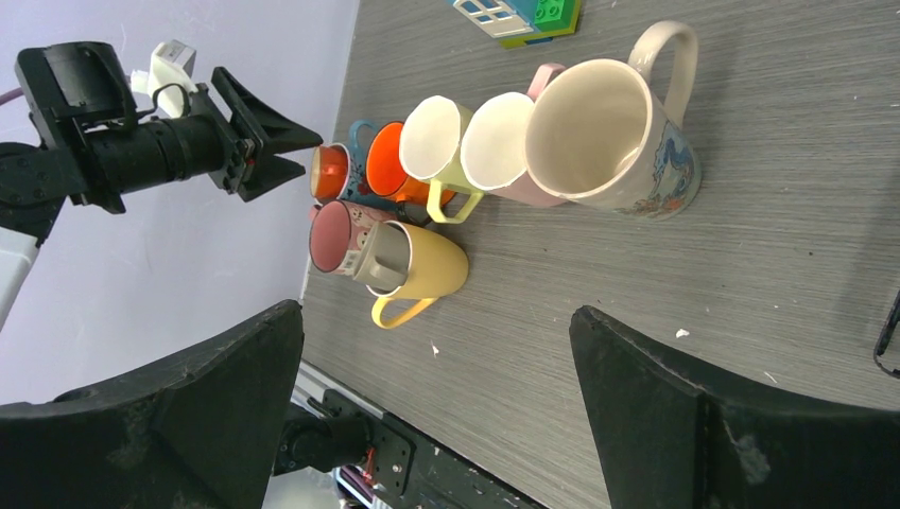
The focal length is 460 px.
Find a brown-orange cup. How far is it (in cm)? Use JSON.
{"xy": [329, 156], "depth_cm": 55.8}
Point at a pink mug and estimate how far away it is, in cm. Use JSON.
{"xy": [345, 220], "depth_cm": 51.3}
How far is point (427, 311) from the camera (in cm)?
57.2
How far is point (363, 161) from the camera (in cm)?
56.1
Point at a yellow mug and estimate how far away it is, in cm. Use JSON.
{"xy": [438, 262], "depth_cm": 48.5}
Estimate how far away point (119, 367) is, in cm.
67.0
